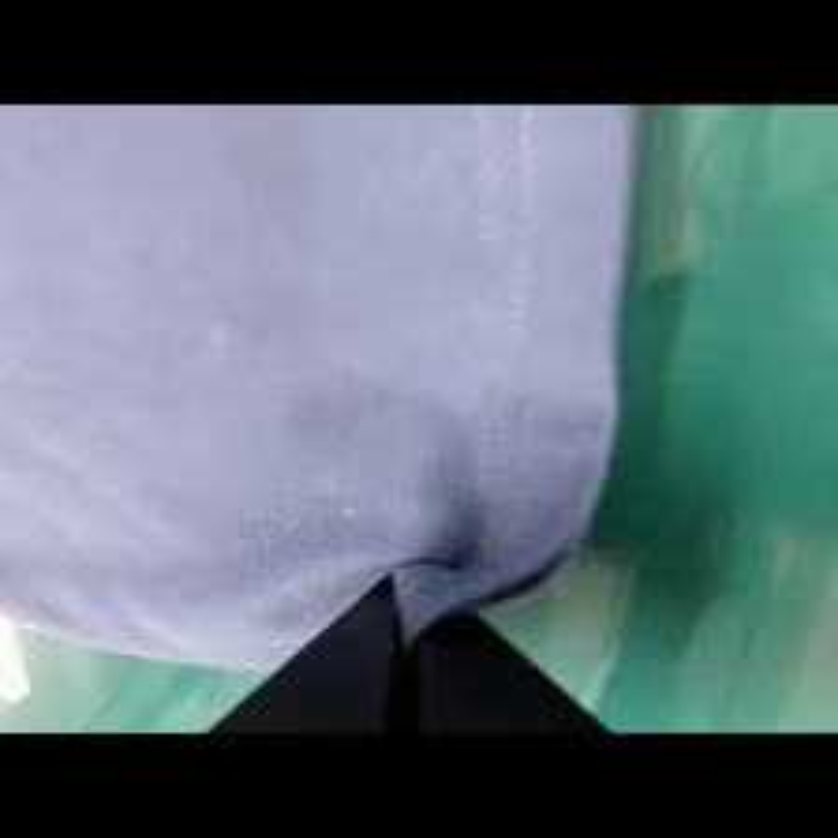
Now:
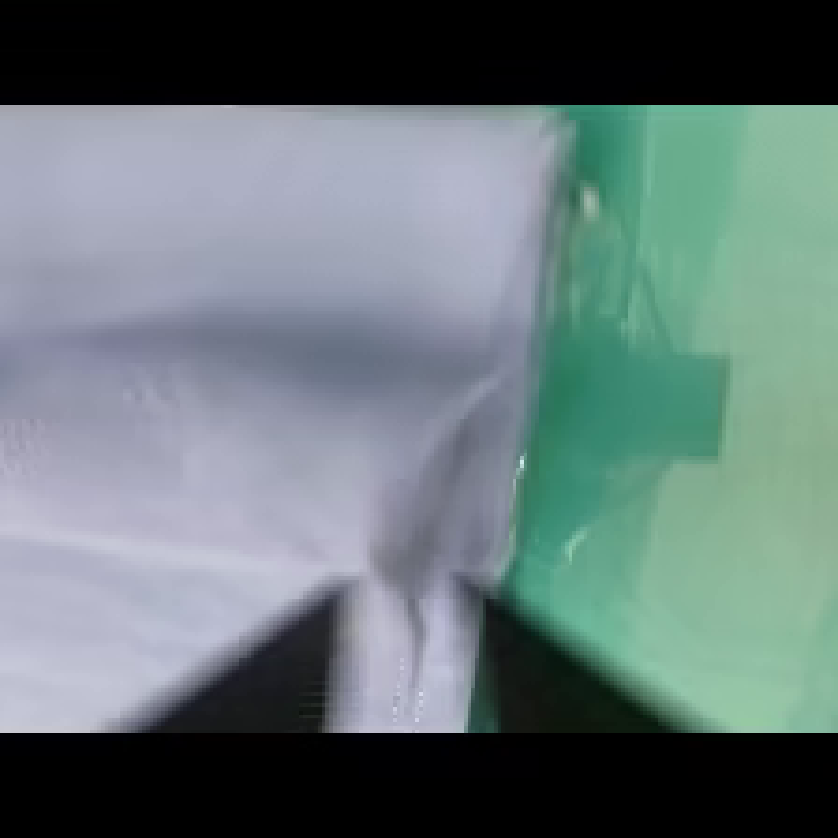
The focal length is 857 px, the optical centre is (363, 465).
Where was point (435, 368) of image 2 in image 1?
out of view
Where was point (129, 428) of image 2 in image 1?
out of view
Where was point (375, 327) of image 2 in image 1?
out of view
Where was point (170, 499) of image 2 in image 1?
out of view
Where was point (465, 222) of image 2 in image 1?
out of view
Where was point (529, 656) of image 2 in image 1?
on the gripper
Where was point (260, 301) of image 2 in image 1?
out of view
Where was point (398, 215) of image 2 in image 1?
out of view
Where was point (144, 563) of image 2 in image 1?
out of view
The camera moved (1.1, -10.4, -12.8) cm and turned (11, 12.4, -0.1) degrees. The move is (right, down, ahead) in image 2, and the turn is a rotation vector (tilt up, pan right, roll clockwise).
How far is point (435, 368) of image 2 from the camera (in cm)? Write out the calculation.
In image 1: out of view, so can't triangulate
Depth ≈ 21.1 cm
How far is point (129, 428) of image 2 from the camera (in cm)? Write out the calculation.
In image 1: out of view, so can't triangulate
Depth ≈ 22.5 cm
